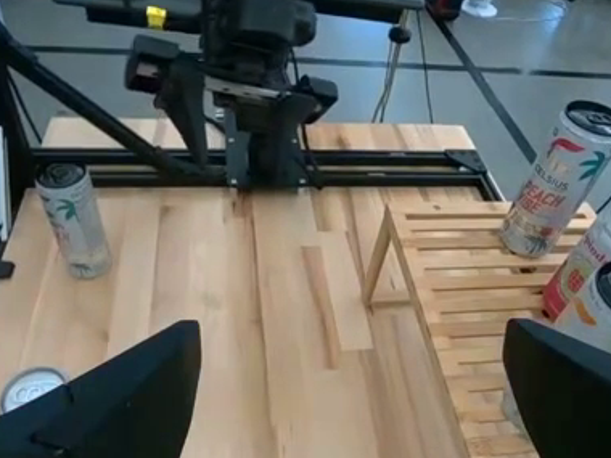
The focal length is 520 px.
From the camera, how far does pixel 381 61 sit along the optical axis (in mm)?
3004

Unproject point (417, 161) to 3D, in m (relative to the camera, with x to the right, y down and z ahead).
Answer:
(0.195, -0.117, 0.911)

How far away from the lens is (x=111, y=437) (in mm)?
67

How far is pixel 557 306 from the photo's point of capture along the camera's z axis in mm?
472

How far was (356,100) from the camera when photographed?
2.67m

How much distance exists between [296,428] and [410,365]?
164 millimetres

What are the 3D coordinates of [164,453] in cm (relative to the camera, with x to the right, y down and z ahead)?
(-2.3, 3.7, 8.5)

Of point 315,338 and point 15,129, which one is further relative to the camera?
point 15,129

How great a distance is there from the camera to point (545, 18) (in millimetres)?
3765

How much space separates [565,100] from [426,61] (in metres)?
0.81

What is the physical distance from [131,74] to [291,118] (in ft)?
0.45

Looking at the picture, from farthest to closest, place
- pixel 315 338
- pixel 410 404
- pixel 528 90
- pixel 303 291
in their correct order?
pixel 528 90, pixel 303 291, pixel 315 338, pixel 410 404

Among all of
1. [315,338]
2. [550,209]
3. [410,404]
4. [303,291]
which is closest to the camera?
[550,209]

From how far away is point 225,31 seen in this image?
16.79 inches

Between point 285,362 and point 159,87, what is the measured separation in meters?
0.34

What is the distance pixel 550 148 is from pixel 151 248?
51.2 centimetres

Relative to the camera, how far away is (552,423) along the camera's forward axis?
88mm

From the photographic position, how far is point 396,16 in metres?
1.11

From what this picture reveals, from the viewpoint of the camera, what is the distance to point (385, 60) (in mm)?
3024

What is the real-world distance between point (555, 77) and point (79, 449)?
3539mm

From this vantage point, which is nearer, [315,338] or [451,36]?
[315,338]

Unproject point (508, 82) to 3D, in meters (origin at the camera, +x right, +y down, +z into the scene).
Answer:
(1.173, -0.841, 3.004)

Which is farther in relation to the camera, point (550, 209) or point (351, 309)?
point (351, 309)
